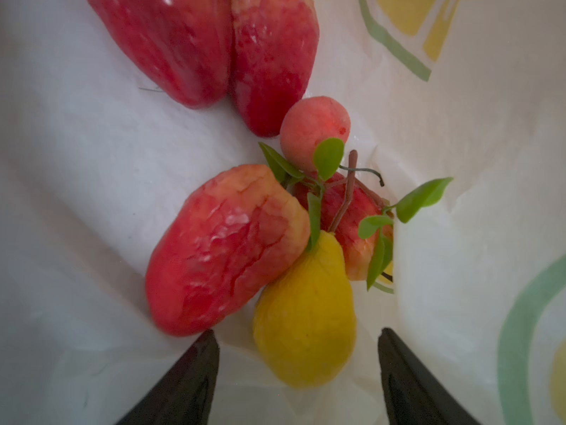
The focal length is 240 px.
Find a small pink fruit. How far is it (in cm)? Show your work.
Pixel: (313, 128)
Endpoints: (284, 155), (341, 104)
Size in pixels = √((341 - 284)² + (155 - 104)²) = 76 px
Actual size ≈ 3.9 cm
Depth = focal length × actual size / size in pixels = 240 × 3.9 / 76 = 12.3 cm
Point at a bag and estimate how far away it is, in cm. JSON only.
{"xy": [61, 176], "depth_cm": 8.9}
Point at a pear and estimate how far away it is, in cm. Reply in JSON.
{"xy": [304, 316], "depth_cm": 10.3}
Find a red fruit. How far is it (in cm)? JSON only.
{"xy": [223, 253], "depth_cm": 8.8}
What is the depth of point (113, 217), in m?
0.097
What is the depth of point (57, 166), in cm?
8.9
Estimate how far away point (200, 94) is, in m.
0.105
